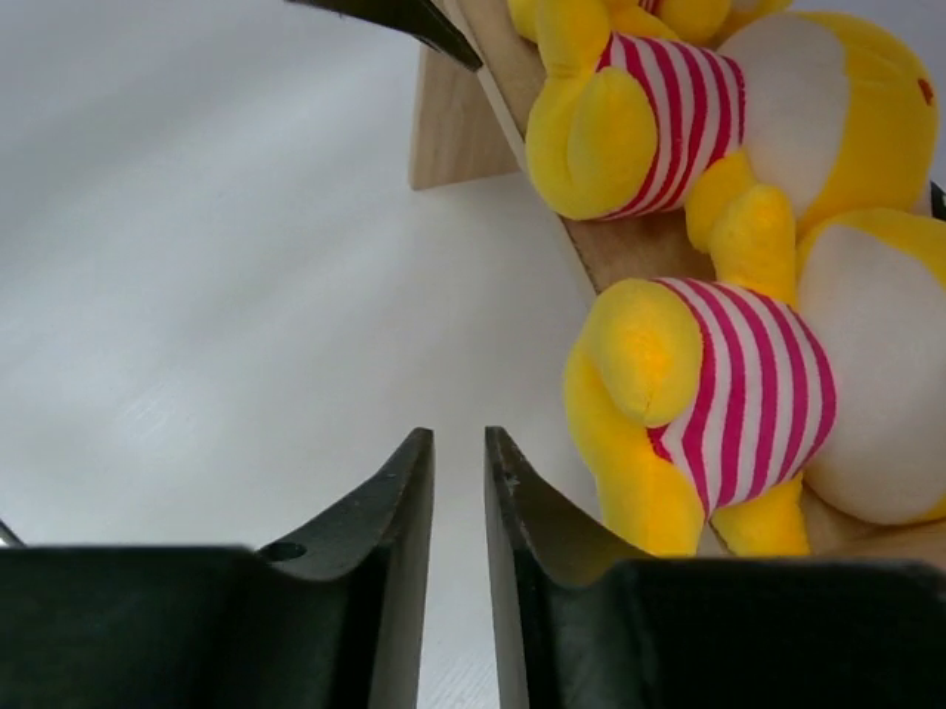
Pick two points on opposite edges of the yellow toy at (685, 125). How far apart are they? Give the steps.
True size ≈ 15.4 cm
Opposite edges: (529, 117), (935, 140)
Size in pixels = √((935 - 529)² + (140 - 117)²) = 407 px
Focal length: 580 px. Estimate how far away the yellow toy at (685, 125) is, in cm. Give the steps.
Distance = focal length · true size / size in pixels = 580 · 15.4 / 407 = 21.9 cm
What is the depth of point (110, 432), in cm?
40.7
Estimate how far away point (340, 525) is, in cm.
8.5
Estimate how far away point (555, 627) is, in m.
0.046
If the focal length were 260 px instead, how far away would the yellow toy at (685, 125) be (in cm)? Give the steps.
Distance = focal length · true size / size in pixels = 260 · 15.4 / 407 = 9.8 cm
